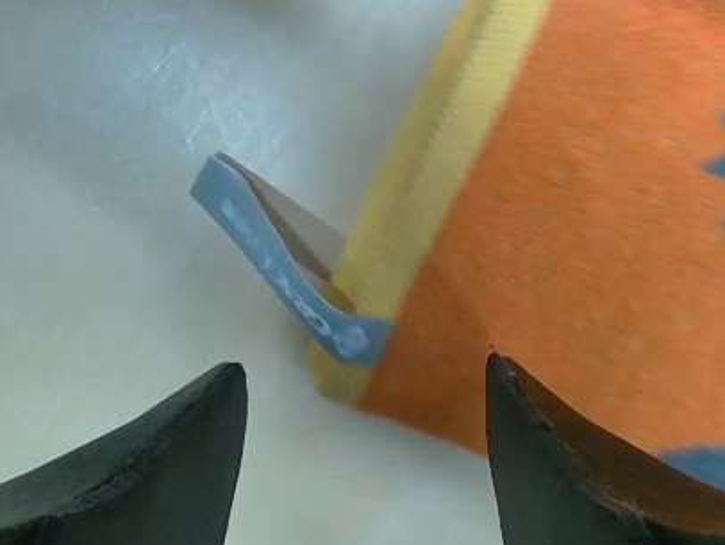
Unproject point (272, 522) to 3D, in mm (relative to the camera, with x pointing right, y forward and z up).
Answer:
(-25, 192, -68)

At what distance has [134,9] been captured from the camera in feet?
0.496

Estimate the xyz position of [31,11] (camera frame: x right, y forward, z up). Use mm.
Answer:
(-70, 153, 55)

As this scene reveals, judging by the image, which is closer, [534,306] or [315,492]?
[534,306]

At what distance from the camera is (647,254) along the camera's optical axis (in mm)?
157

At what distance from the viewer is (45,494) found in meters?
0.081

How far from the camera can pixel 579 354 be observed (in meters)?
0.165

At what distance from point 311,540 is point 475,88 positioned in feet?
0.416

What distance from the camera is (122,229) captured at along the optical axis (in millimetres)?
167

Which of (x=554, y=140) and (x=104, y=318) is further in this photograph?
(x=104, y=318)

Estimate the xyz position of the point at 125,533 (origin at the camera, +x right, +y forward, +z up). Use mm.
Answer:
(-28, 83, -31)

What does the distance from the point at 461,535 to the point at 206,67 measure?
13.5cm

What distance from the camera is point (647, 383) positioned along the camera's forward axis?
166 millimetres

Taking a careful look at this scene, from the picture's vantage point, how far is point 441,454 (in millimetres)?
181

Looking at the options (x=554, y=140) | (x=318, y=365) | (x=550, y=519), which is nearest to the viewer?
(x=550, y=519)

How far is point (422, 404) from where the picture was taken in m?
0.176

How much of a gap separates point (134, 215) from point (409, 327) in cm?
6.9

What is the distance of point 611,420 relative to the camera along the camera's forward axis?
0.169 m

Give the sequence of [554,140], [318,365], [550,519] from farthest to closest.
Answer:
[318,365] → [554,140] → [550,519]

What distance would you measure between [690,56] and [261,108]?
91mm

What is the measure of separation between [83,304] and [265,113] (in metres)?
0.066

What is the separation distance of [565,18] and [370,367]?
0.294 feet
